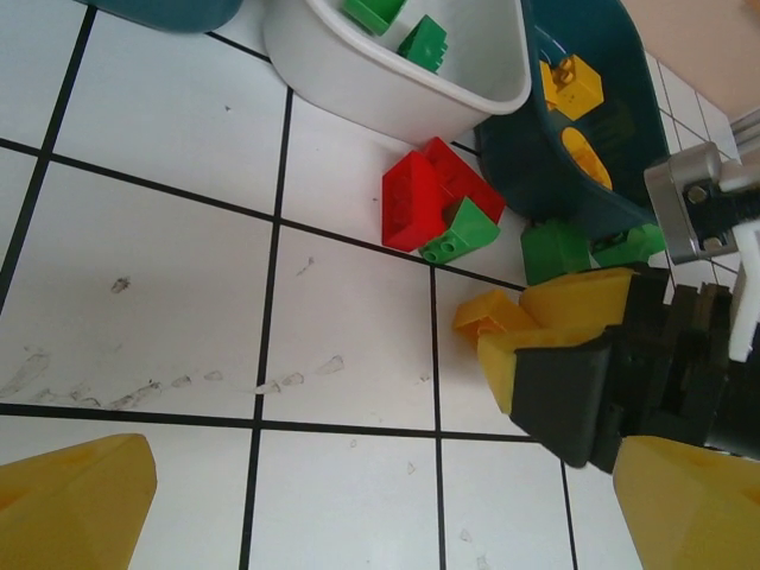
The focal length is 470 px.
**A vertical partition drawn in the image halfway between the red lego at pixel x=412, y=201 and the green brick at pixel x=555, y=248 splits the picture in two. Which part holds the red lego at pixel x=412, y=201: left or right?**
Left.

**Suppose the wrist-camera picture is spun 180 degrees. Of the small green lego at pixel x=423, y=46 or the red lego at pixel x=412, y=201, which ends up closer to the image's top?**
The red lego.

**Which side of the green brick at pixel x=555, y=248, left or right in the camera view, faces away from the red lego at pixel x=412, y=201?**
Right.

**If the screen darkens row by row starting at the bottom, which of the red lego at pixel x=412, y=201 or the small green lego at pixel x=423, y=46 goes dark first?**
The red lego.

